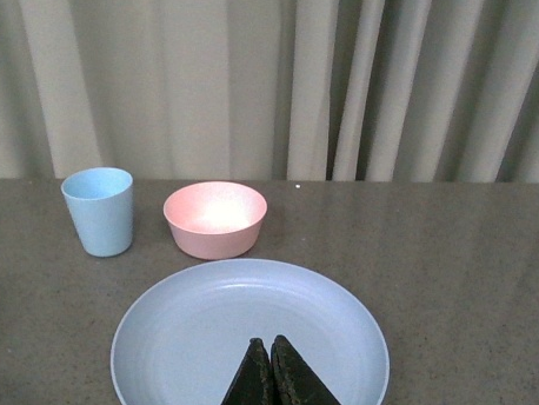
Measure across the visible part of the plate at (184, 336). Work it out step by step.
Physical size ≈ 22.6 cm
Opposite edges: (111, 376), (378, 327)
Size in the image = √((378 − 111)² + (376 − 327)²) = 271 px
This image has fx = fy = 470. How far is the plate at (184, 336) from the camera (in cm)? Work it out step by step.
Distance from the camera = focal length × physical size ÷ size in the image = 470 × 22.6 ÷ 271 = 39.2 cm
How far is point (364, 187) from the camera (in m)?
0.699
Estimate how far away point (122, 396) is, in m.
0.351
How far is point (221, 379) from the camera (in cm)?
38.7
